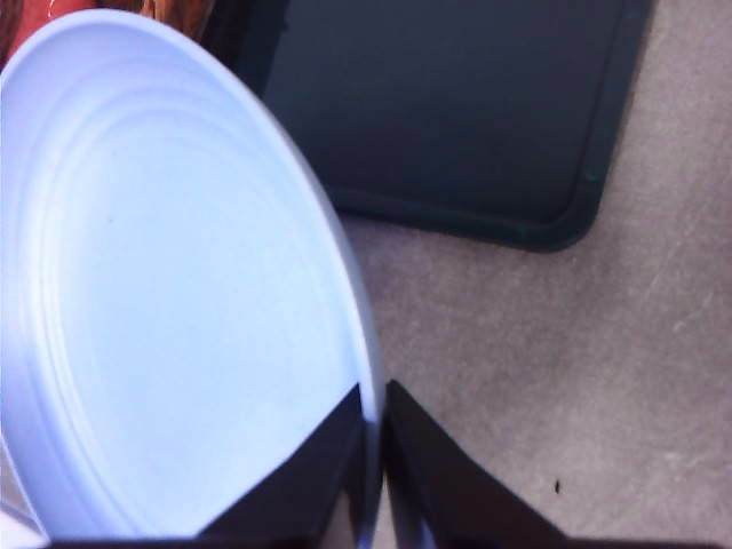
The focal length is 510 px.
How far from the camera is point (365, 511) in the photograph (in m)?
0.101

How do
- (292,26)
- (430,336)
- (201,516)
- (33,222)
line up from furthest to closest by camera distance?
(292,26) > (430,336) > (33,222) > (201,516)

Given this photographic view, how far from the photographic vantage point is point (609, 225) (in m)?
0.244

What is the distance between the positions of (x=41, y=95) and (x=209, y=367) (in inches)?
3.80

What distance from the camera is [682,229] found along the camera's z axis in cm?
23.4

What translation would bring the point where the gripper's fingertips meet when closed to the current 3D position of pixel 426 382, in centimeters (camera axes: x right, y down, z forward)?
(2.4, 2.5, 13.3)

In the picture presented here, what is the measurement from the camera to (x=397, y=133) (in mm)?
288

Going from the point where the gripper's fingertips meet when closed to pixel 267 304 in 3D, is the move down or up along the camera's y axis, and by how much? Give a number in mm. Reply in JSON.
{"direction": "up", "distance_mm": 21}

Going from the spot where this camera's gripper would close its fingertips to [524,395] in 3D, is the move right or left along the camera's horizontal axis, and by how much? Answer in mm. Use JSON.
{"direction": "right", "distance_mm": 68}

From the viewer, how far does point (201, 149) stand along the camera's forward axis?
0.137 m

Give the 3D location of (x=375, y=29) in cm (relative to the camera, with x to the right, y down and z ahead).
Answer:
(0.0, -14.5, 30.7)

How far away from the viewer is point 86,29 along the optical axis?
0.435 ft

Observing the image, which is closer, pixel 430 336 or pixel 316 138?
pixel 430 336

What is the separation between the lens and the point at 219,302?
149mm

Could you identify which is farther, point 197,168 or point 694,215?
point 694,215

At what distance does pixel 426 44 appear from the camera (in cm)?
29.4

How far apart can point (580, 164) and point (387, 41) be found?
13.4cm

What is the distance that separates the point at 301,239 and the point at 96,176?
9.0 cm

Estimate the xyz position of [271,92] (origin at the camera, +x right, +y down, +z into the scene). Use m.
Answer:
(-0.065, -0.113, 0.323)

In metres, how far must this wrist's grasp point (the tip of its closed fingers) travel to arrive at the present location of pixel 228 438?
0.062

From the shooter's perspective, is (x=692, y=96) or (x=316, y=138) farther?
(x=316, y=138)

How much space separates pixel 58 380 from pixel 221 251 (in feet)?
0.366

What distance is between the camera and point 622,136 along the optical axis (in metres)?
0.251

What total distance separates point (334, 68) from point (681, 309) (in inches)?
8.94

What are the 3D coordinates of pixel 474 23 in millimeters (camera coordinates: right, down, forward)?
(55, -138, 287)

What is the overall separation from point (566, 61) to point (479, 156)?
64 mm

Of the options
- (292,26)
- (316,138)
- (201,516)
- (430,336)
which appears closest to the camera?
(201,516)
